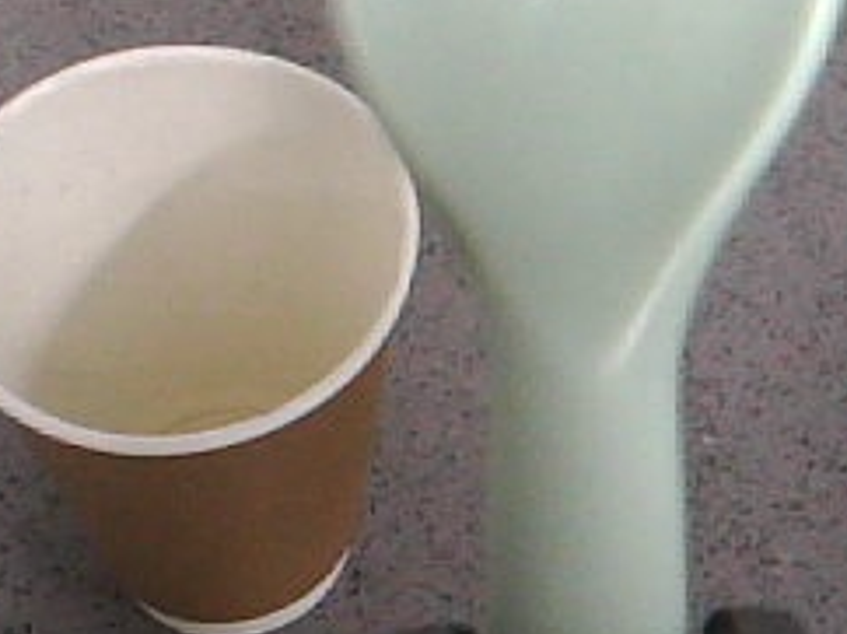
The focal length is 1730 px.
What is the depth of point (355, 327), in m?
0.349
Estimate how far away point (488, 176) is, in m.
0.118
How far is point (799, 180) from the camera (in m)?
0.494
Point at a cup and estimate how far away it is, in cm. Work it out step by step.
Position in the image: (173, 236)
Edges: (105, 562), (210, 47)
Size in the image = sqrt((210 - 105)**2 + (562 - 47)**2) = 526 px
True size ~ 10.9 cm
Depth = focal length * true size / size in the image = 1730 * 10.9 / 526 = 35.8 cm
